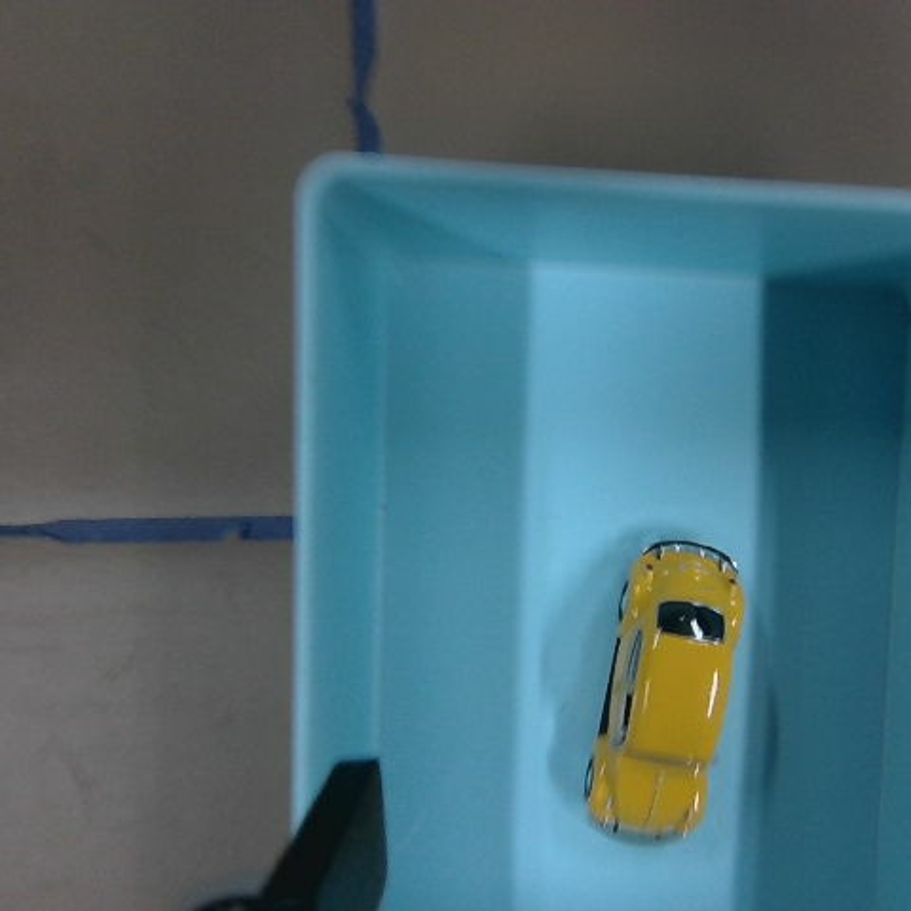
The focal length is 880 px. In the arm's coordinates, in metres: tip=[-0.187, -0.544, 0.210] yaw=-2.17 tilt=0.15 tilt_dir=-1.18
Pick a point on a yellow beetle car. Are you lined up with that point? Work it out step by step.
Yellow beetle car: at (684, 598)
Spot straight below the gripper: (570, 602)
Error right in the image ≈ 0.041 m
Error up in the image ≈ 0.005 m
Image right, in the arm's axes = (cos(yaw), sin(yaw)) = (cos(-2.17), sin(-2.17)) = (-0.564, -0.826)
Image up, in the arm's axes = (-sin(yaw), cos(yaw)) = (0.826, -0.564)
Move = error right × image right + error up × image up = 0.041 × (-0.564, -0.826) + 0.005 × (0.826, -0.564) = (-0.019, -0.037) m
New position = tip + move = (-0.187, -0.544) + (-0.019, -0.037) = (-0.206, -0.581) m
Distance to move = √((-0.019)² + (-0.037)²) = 0.042 m
Lined up (within 0.02 m)? 0.042 ≥ 0.02, so no
